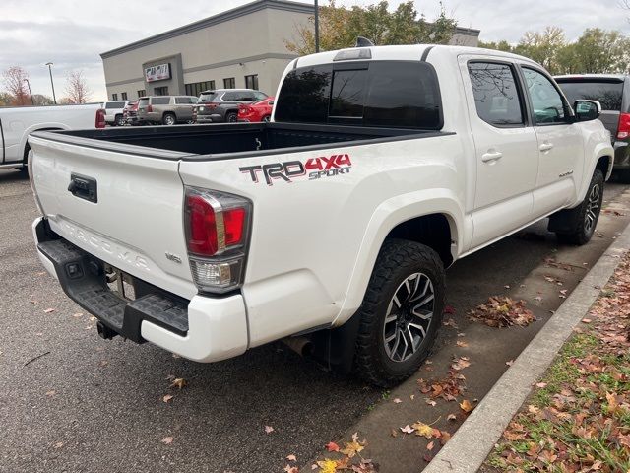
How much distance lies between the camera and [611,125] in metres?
8.11

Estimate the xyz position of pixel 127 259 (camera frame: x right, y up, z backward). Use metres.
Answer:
(-0.95, -0.12, -2.55)

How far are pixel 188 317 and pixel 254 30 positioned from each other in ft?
113

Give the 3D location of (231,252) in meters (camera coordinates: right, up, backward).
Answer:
(-0.34, -0.07, -2.05)

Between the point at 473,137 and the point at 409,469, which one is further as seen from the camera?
the point at 473,137

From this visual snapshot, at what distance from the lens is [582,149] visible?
4.95 meters

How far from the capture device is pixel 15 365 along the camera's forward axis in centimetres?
344

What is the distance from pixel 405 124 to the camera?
11.4 ft

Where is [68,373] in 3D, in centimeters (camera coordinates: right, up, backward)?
(-162, -90, -332)

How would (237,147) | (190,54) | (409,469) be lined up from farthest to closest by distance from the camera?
(190,54)
(237,147)
(409,469)

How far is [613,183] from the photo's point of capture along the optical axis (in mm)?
9672

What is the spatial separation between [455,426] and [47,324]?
127 inches

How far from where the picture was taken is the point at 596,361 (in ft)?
9.94

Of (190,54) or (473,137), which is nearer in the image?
(473,137)

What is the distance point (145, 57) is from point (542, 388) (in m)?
51.2

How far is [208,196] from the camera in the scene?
200 cm

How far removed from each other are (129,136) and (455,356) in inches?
110

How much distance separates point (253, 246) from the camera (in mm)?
2086

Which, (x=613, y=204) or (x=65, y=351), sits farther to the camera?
(x=613, y=204)

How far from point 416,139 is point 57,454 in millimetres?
2549

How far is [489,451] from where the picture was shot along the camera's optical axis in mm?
2346

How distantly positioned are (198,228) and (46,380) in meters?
1.99

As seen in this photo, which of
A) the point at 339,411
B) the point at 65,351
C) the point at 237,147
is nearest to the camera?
the point at 339,411
